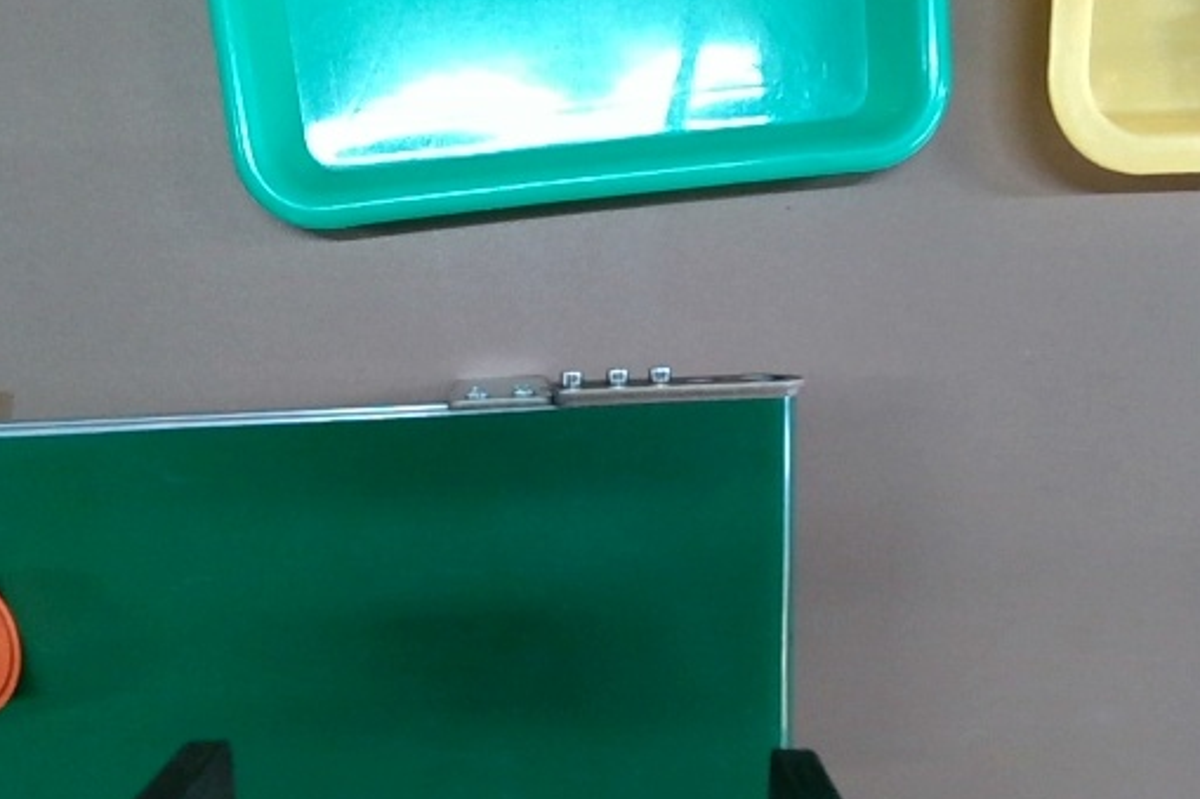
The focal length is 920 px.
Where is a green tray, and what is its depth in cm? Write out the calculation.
Position in the image: (588, 12)
Edge pixels: (218, 50), (951, 50)
Size in the image = 951 - 218 = 733 px
Real size ~ 25.4 cm
Distance = focal length * real size / size in the image = 920 * 25.4 / 733 = 31.9 cm
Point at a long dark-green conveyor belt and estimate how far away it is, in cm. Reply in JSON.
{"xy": [401, 604], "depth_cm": 29.9}
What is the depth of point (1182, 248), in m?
0.355
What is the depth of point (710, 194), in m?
0.346
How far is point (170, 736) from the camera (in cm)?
30.4
